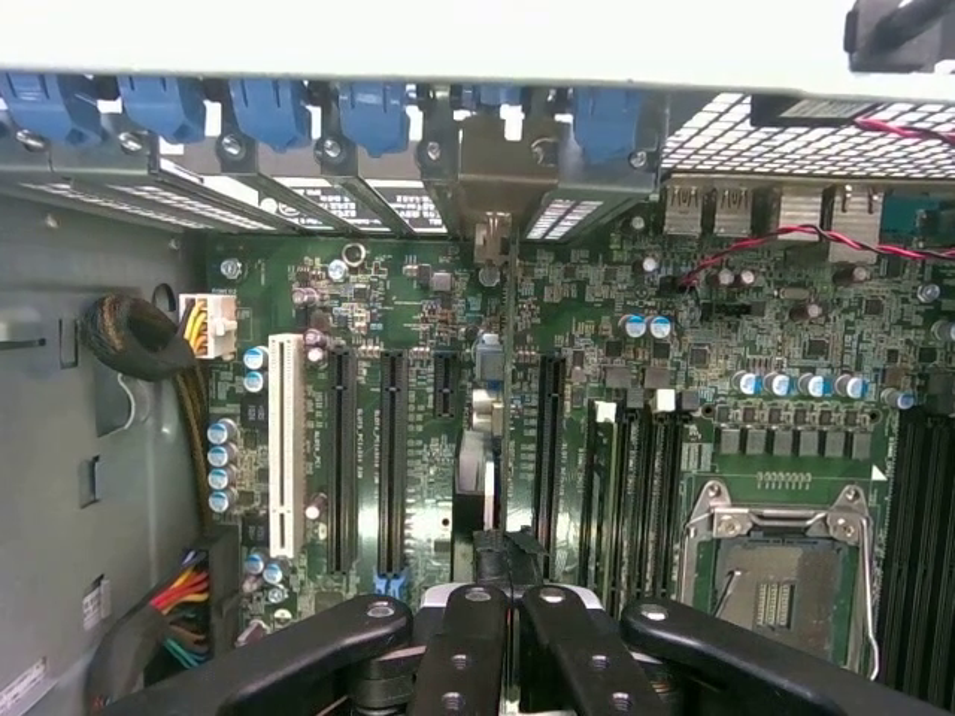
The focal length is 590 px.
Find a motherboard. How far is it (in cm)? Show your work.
Pixel: (688, 436)
Edges: (210, 406), (894, 455)
Size in the image = sqrt((894 - 210)^2 + (455 - 406)^2) = 686 px
Physical size: about 27.4 cm
Depth = focal length * physical size / size in the image = 590 * 27.4 / 686 = 23.6 cm
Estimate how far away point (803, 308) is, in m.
0.22
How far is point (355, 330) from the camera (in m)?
0.23
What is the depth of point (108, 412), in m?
0.18
